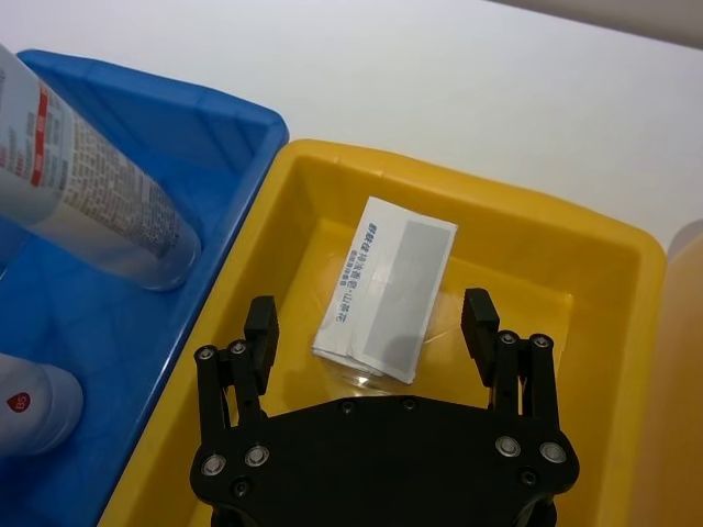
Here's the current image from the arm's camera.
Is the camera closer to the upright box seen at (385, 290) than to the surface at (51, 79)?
yes
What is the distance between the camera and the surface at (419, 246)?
13.9 centimeters
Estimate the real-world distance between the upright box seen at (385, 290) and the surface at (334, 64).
22.9 centimeters
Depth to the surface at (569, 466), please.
10.6 centimeters
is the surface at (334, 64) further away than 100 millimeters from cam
yes
